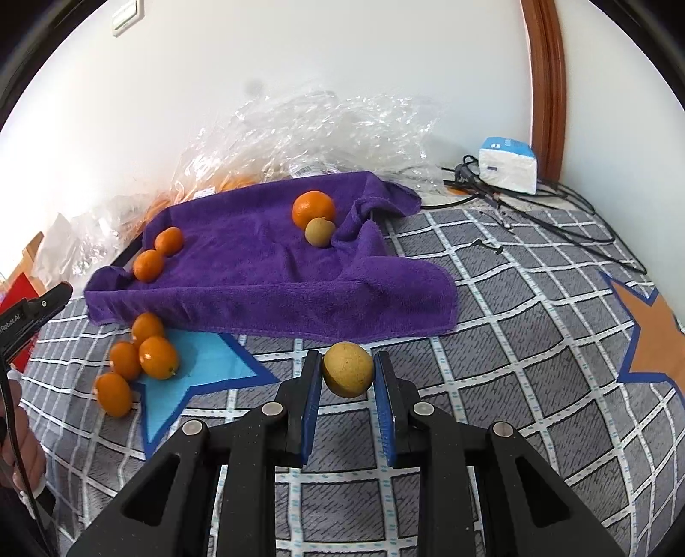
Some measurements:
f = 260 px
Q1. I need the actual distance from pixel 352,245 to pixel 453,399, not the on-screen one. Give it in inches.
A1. About 6 inches, straight-line.

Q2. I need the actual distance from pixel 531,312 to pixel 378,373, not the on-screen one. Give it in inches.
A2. About 5 inches, straight-line.

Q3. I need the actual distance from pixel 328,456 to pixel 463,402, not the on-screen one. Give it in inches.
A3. About 3 inches, straight-line.

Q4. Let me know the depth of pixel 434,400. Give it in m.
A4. Roughly 0.12 metres from the viewpoint.

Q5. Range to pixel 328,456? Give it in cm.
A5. The camera is 11 centimetres from pixel 328,456.

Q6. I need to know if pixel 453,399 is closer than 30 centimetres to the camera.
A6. Yes

